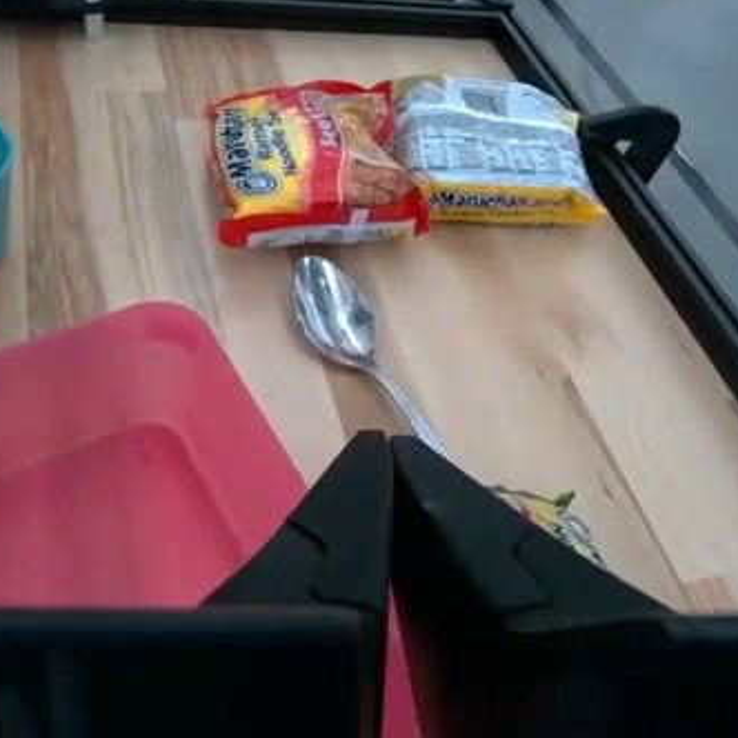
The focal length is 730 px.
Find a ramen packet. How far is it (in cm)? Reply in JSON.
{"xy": [314, 185], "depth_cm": 36.8}
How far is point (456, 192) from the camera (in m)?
0.410
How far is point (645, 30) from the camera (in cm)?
277.4
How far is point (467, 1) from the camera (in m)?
0.577
